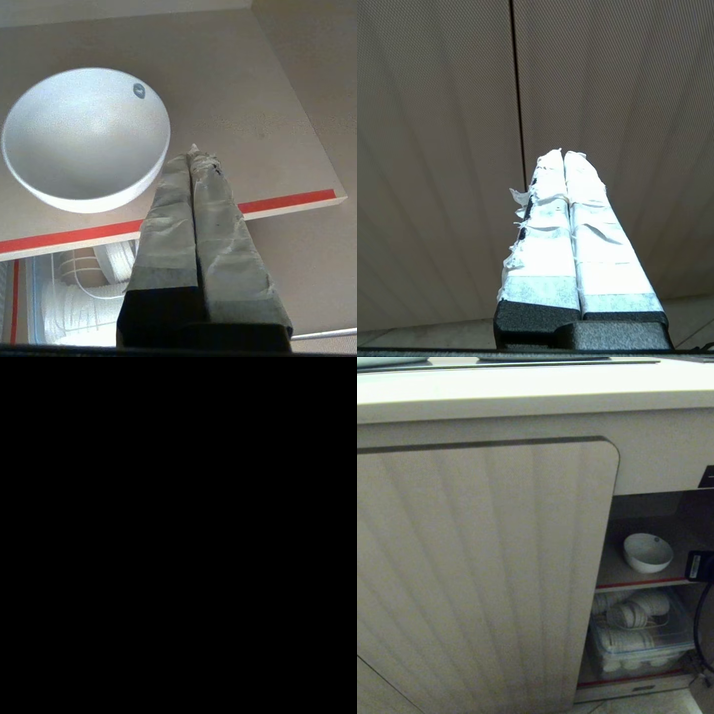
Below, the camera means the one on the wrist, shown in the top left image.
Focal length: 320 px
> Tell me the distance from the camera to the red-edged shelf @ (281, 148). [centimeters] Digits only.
29.8
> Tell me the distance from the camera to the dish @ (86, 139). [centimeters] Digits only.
26.8
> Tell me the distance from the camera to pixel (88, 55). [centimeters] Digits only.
34.7
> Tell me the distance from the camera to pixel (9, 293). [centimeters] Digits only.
59.1
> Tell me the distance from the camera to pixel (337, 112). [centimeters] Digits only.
26.2
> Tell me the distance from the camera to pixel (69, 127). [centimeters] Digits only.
26.3
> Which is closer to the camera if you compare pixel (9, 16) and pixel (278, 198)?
pixel (278, 198)
